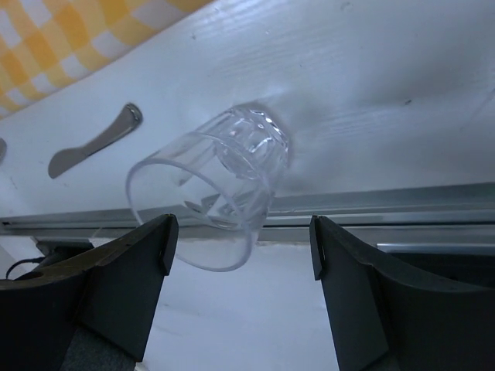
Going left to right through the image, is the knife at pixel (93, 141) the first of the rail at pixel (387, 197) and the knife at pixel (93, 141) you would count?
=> yes
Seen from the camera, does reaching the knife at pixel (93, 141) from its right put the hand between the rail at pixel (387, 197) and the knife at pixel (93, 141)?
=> yes
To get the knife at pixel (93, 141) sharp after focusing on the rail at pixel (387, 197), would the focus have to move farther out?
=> yes
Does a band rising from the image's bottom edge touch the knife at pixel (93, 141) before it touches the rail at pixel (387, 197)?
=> no
